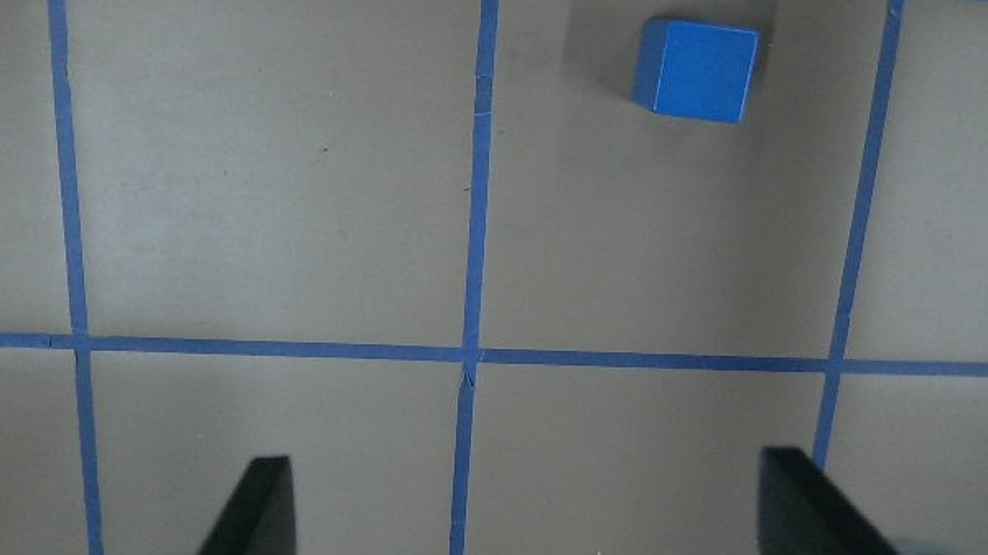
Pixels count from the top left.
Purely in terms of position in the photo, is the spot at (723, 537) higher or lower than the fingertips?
lower
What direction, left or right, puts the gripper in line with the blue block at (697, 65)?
right
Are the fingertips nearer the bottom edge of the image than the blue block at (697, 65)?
yes
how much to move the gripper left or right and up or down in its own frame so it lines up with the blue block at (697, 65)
11.0 cm right / 9.7 cm up
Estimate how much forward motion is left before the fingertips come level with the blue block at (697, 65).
approx. 25.7 cm
